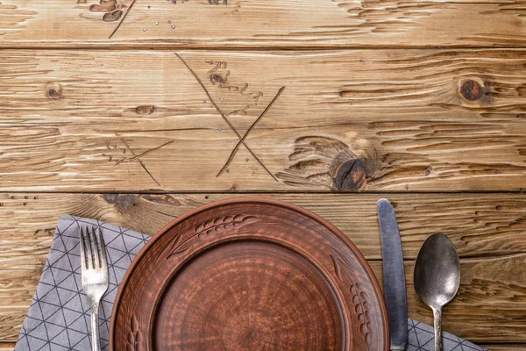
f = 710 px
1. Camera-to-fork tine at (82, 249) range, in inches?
about 25.4 in
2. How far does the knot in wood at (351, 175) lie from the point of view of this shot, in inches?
about 26.6 in
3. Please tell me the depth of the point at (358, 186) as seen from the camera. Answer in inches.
about 26.6 in
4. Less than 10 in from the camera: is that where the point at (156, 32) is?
no
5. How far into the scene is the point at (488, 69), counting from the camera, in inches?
about 27.0 in
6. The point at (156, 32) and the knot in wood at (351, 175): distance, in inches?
about 9.1 in
